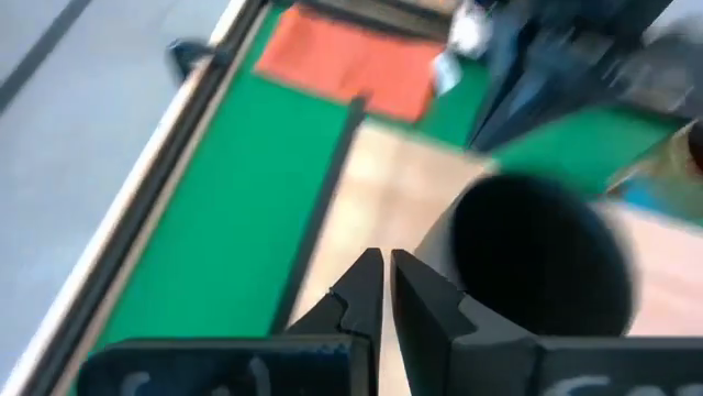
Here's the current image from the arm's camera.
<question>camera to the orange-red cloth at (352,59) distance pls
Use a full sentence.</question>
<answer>The camera depth at the orange-red cloth at (352,59) is 0.49 metres.</answer>
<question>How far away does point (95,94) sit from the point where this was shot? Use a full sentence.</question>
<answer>The image puts point (95,94) at a depth of 1.39 metres.</answer>
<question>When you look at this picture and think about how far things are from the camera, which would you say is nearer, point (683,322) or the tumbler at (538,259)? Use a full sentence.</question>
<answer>Comparing point (683,322) with the tumbler at (538,259), the nearer to the camera is the tumbler at (538,259).</answer>
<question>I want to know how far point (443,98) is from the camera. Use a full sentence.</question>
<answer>Point (443,98) sits 0.49 metres from the camera.</answer>
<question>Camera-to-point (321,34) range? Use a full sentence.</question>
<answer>The z-distance from the camera to point (321,34) is 0.50 metres.</answer>
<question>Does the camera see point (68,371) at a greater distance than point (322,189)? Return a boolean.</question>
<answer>True</answer>
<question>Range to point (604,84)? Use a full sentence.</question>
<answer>Measured from the camera, point (604,84) is 0.18 metres away.</answer>
